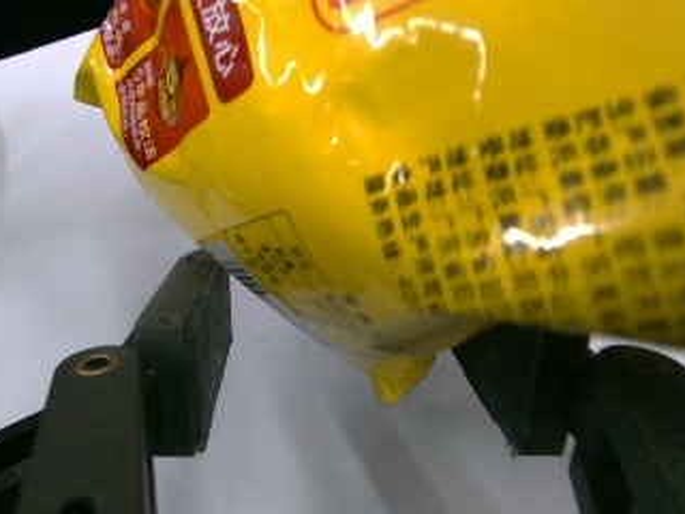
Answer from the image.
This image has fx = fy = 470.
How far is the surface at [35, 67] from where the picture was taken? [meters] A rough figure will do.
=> About 0.28 m
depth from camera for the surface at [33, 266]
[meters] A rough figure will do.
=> About 0.18 m
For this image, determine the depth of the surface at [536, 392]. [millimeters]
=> About 76 mm
